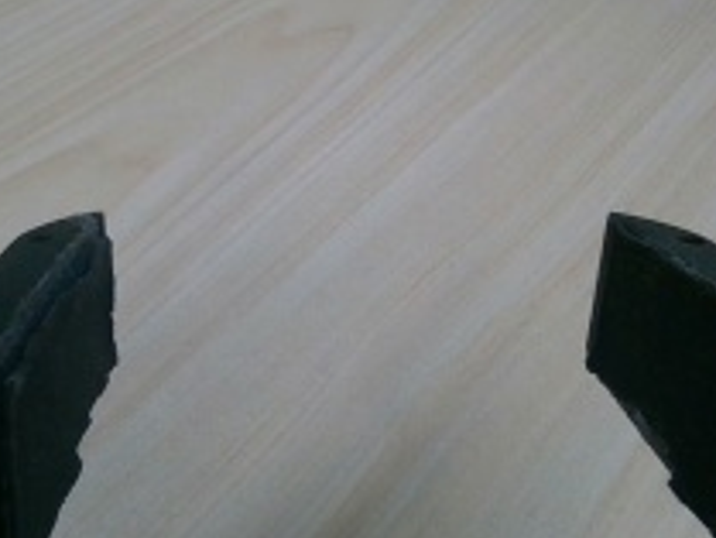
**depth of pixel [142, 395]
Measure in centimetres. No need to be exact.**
16 cm

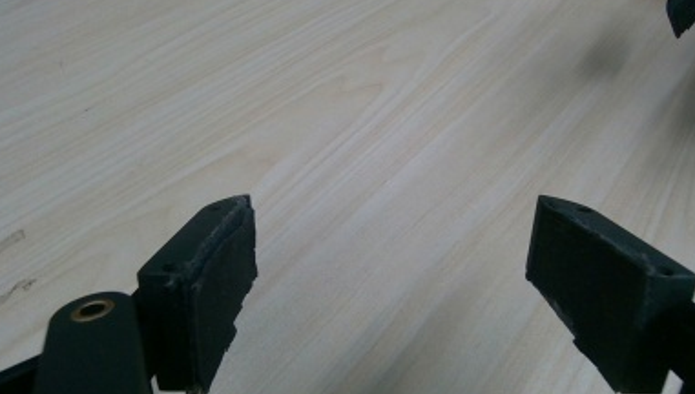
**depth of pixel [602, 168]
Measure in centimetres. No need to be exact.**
19 cm

